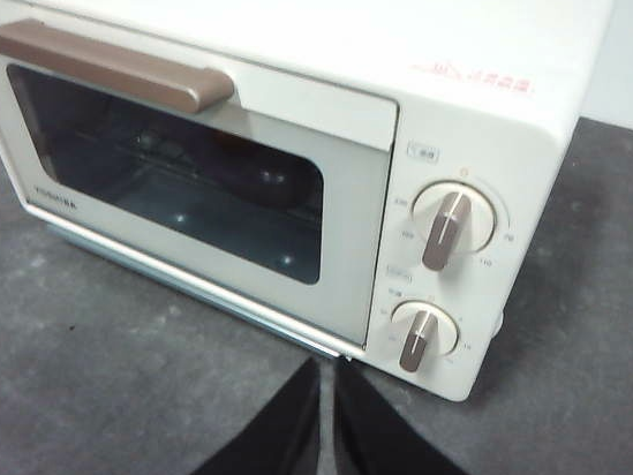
The camera is separated from the spot at (632, 28) by 22 inches.
The camera is separated from the spot at (506, 171) by 8 inches.
The camera is separated from the spot at (572, 429) by 12 inches.
The camera is separated from the spot at (29, 363) by 13 inches.
